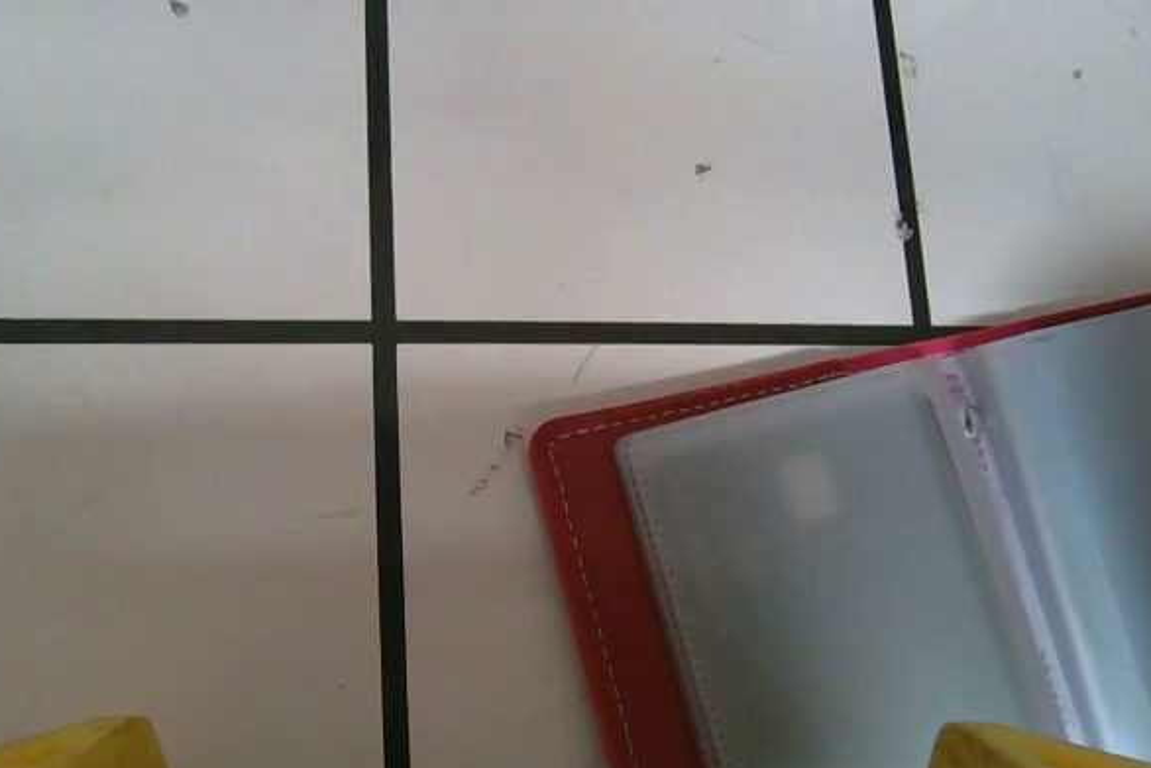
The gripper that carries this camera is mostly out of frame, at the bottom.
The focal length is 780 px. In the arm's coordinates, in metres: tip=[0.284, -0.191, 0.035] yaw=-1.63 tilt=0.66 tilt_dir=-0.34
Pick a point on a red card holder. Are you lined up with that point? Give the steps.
Red card holder: pixel (623, 647)
Going straight down, the gripper lands at: (505, 724)
Error right in the image ≈ 0.018 m
Error up in the image ≈ 0.012 m
Image right, in the arm's axes = (cos(yaw), sin(yaw)) = (cos(-1.63), sin(-1.63)) = (-0.059, -0.998)
Image up, in the arm's axes = (-sin(yaw), cos(yaw)) = (0.998, -0.059)
Move = error right * image right + error up * image up = 0.018 * (-0.059, -0.998) + 0.012 * (0.998, -0.059) = (0.011, -0.019) m
New position = tip + move = (0.284, -0.191) + (0.011, -0.019) = (0.295, -0.210) m
Length of the move = sqrt(0.011^2 + (-0.019)^2) = 0.022 m
Lined up (within 0.02 m)? 0.022 >= 0.02, so no
